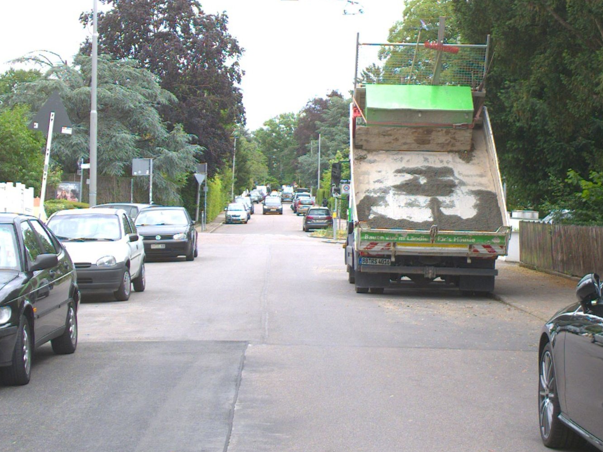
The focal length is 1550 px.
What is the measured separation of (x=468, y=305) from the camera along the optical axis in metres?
23.7

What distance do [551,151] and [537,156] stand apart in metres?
0.32

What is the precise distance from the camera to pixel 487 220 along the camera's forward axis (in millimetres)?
25355

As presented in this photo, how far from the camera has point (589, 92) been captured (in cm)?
2567

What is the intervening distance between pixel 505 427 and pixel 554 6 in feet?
52.8

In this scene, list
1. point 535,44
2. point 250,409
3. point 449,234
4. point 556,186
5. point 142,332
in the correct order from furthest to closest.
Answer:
point 556,186
point 535,44
point 449,234
point 142,332
point 250,409

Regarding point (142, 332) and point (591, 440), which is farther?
point (142, 332)

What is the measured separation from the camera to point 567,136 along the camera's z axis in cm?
3286

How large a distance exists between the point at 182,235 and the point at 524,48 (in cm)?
1342

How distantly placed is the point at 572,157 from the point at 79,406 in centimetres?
2201

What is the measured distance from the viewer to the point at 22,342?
12243 mm

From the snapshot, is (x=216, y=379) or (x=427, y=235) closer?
(x=216, y=379)

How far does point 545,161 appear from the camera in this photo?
33.8 metres

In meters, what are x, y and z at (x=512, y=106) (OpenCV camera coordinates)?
(4.50, -2.53, 33.05)

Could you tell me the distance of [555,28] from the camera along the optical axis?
93.0 feet

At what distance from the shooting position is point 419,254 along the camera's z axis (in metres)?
24.8

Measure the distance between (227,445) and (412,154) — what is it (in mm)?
17454

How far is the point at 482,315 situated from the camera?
843 inches

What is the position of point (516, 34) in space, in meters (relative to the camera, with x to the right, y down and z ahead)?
(3.80, -3.38, 27.41)

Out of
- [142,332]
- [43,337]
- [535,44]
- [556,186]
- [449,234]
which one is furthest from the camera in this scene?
[556,186]

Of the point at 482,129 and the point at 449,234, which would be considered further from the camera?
the point at 482,129

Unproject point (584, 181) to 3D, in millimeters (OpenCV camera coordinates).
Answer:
(5635, -883, 30831)

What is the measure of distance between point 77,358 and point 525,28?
15399mm
